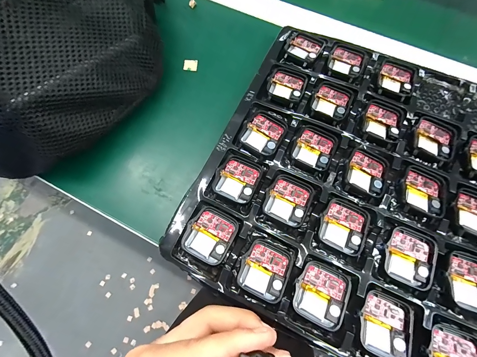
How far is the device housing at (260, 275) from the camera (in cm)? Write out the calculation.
Opposite edges: (242, 259), (286, 282)
Real size ≈ 3.9 cm
Apparent size = sqrt((286 - 242)^2 + (282 - 259)^2) = 50 px
Focal length ≈ 240 px
Distance from the camera = focal length * real size / apparent size = 240 * 3.9 / 50 = 18.7 cm
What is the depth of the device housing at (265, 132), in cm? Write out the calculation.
Opposite edges: (247, 125), (279, 141)
Real size ≈ 3.5 cm
Apparent size = sqrt((279 - 247)^2 + (141 - 125)^2) = 36 px
Distance from the camera = focal length * real size / apparent size = 240 * 3.5 / 36 = 23.3 cm
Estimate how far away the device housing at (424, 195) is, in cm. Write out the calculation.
Opposite edges: (398, 183), (445, 201)
Real size ≈ 4.3 cm
Apparent size = sqrt((445 - 398)^2 + (201 - 183)^2) = 50 px
Distance from the camera = focal length * real size / apparent size = 240 * 4.3 / 50 = 20.6 cm
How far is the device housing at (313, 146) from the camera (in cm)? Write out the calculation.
Opposite edges: (310, 127), (295, 166)
Real size ≈ 3.9 cm
Apparent size = sqrt((310 - 295)^2 + (166 - 127)^2) = 42 px
Distance from the camera = focal length * real size / apparent size = 240 * 3.9 / 42 = 22.3 cm
